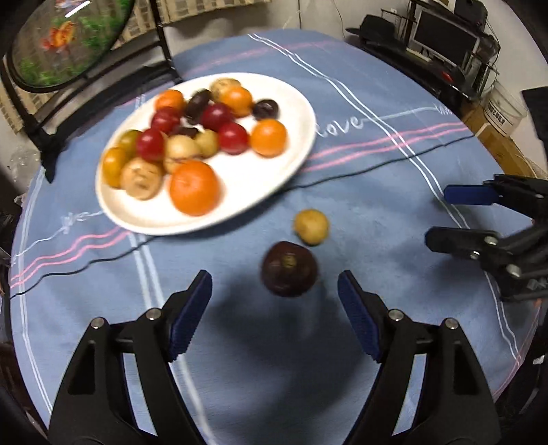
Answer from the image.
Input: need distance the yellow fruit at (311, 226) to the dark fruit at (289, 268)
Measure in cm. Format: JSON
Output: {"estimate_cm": 3.6}
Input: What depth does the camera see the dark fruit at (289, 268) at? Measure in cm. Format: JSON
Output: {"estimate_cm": 14.1}
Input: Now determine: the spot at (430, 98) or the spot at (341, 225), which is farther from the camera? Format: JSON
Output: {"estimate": "spot at (430, 98)"}
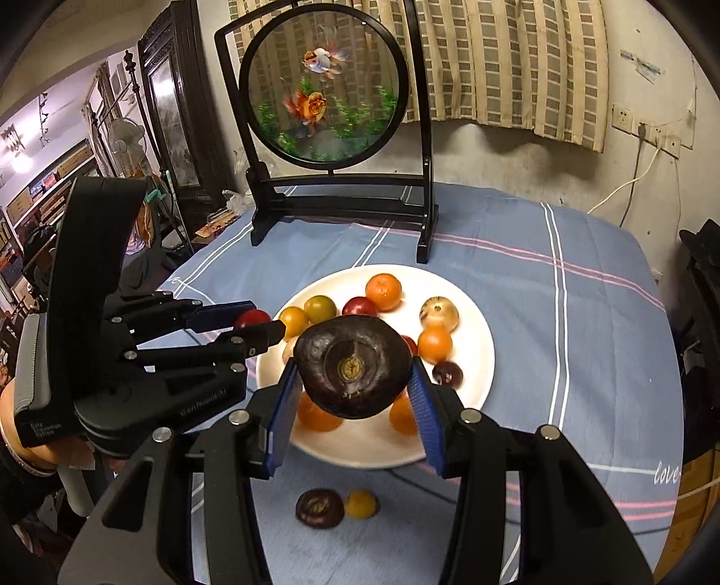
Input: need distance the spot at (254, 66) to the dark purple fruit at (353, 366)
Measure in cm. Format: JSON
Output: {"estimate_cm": 50.9}
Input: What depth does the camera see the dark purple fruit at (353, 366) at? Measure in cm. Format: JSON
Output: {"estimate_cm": 10.6}
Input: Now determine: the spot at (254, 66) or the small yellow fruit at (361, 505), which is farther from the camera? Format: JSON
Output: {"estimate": "spot at (254, 66)"}
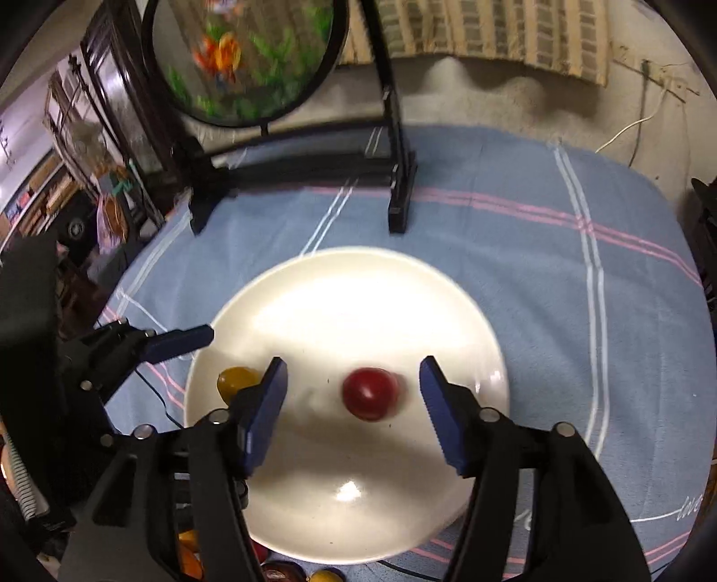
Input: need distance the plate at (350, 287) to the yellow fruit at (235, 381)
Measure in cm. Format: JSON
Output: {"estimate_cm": 12.8}
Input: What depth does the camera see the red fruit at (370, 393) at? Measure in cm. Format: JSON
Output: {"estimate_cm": 16.7}
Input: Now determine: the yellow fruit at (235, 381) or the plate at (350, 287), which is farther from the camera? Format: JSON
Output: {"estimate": "plate"}
